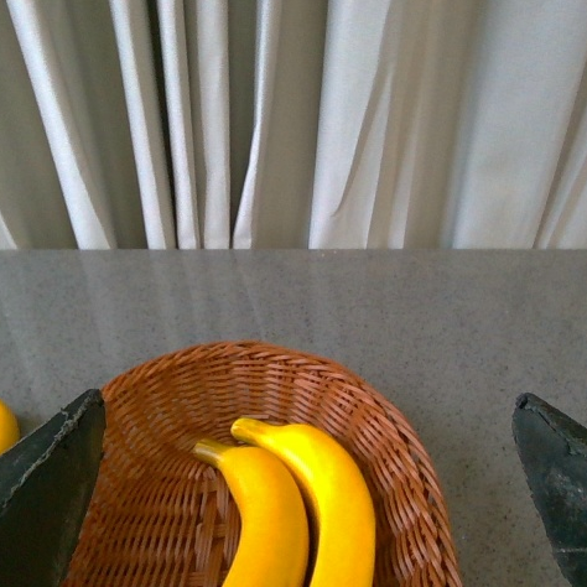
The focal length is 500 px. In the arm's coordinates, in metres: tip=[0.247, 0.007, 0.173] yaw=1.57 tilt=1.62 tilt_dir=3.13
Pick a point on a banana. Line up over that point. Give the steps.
Banana: at (270, 559)
Going straight down, the gripper lands: below the picture
Offset right in the picture ≈ -0.012 m
Offset up in the picture ≈ 0.084 m
Picture right, in the arm's axes = (cos(yaw), sin(yaw)) = (cos(1.57), sin(1.57)) = (0.001, 1.000)
Picture up, in the arm's axes = (-sin(yaw), cos(yaw)) = (-1.000, 0.001)
Move = offset right × picture right + offset up × picture up = -0.012 × (0.001, 1.000) + 0.084 × (-1.000, 0.001) = (-0.084, -0.012) m
Target = tip + move = (0.247, 0.007) + (-0.084, -0.012) = (0.163, -0.005) m
Distance to move = √((-0.084)² + (-0.012)²) = 0.085 m
Lined up already (within 0.02 m)? 0.085 ≥ 0.02, so no
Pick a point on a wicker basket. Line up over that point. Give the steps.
Wicker basket: at (162, 515)
Going straight down, the gripper lands: below the picture
Offset right in the picture ≈ -0.085 m
Offset up in the picture ≈ 0.144 m
Picture right, in the arm's axes = (cos(yaw), sin(yaw)) = (cos(1.57), sin(1.57)) = (0.001, 1.000)
Picture up, in the arm's axes = (-sin(yaw), cos(yaw)) = (-1.000, 0.001)
Move = offset right × picture right + offset up × picture up = -0.085 × (0.001, 1.000) + 0.144 × (-1.000, 0.001) = (-0.144, -0.085) m
Target = tip + move = (0.247, 0.007) + (-0.144, -0.085) = (0.103, -0.078) m
Distance to move = √((-0.144)² + (-0.085)²) = 0.167 m
Lined up already (within 0.02 m)? 0.167 ≥ 0.02, so no
